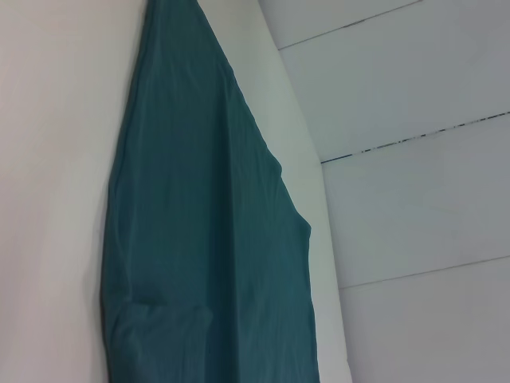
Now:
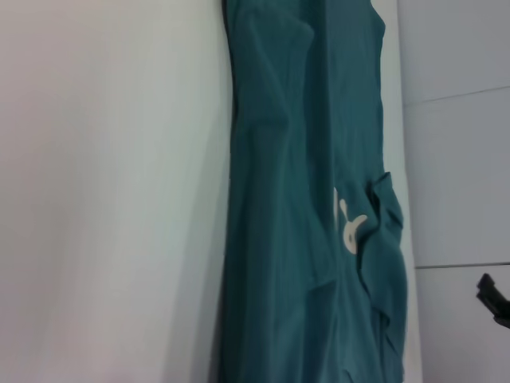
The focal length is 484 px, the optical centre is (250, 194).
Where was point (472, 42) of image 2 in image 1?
[397, 226]
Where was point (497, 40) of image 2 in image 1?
[420, 224]
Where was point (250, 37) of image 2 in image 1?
[130, 355]
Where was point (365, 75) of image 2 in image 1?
[291, 286]
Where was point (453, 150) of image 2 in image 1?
[394, 336]
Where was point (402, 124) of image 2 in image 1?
[340, 310]
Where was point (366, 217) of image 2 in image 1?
out of view
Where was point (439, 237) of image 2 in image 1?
out of view
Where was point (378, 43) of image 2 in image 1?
[304, 244]
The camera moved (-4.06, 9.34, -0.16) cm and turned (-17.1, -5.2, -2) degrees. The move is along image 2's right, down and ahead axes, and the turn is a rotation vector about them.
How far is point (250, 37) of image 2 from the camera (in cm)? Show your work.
Same point in image 1: (130, 355)
Lens distortion: small
With the camera's turn undone = (130, 355) rotated by (17.1, 5.2, 2) degrees = (178, 200)
Disparity in y = 200 - 37 = 163 px
Pixels from centre = 200 - 194 = 6 px
Depth = (focal length * move down - pixels from centre * move ahead) / disparity = (484 * 9.34 - 6 * (-0.16)) / 163 = (4520.56 - (-0.96)) / 163 = 4521.52 / 163 = 27.7 cm
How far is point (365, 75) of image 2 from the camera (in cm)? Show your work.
Same point in image 1: (291, 286)
Lens distortion: small
With the camera's turn undone = (291, 286) rotated by (17.1, 5.2, 2) degrees = (335, 143)
Disparity in y = 143 - 75 = 68 px
Pixels from centre = 143 - 194 = -51 px
Depth = (focal length * move down - pixels from centre * move ahead) / disparity = (484 * 9.34 - (-51) * (-0.16)) / 68 = (4520.56 - 8.16) / 68 = 4512.4 / 68 = 66.4 cm
